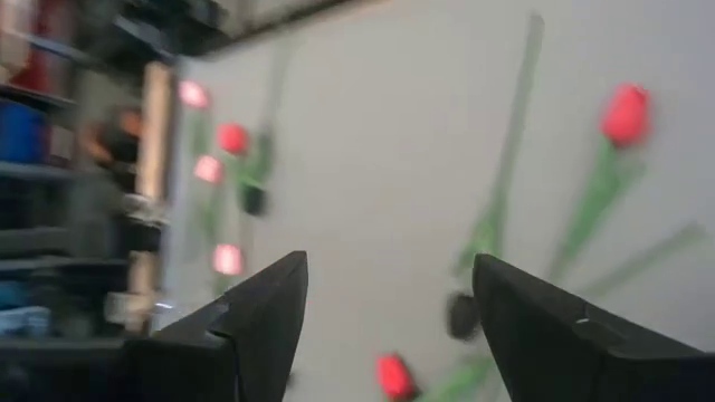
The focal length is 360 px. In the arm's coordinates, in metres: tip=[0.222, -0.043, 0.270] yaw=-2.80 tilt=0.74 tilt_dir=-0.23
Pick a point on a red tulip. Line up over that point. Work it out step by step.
Red tulip: at (623, 126)
Where the gripper would land: (554, 226)
Error right in the image ≈ 0.053 m
Error up in the image ≈ 0.085 m
Image right, in the arm's axes = (cos(yaw), sin(yaw)) = (cos(-2.80), sin(-2.80)) = (-0.942, -0.335)
Image up, in the arm's axes = (-sin(yaw), cos(yaw)) = (0.335, -0.942)
Move = error right × image right + error up × image up = 0.053 × (-0.942, -0.335) + 0.085 × (0.335, -0.942) = (-0.021, -0.098) m
New position = tip + move = (0.222, -0.043) + (-0.021, -0.098) = (0.201, -0.141) m
Length of the move = √((-0.021)² + (-0.098)²) = 0.100 m
Lined up before the move (within 0.02 m)? 0.100 ≥ 0.02, so no
